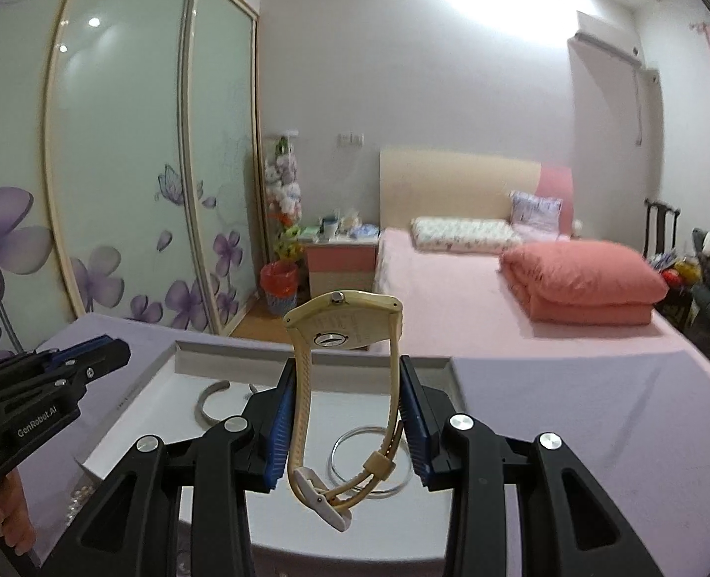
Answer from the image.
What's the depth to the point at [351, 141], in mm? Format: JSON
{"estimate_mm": 1938}
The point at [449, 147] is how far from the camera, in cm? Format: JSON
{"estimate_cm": 187.4}
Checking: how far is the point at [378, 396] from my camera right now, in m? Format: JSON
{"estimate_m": 0.296}
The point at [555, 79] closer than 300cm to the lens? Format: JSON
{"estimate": true}
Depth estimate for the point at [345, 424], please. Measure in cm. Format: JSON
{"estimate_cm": 26.2}
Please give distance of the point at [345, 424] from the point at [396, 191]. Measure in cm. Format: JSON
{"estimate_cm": 190.9}
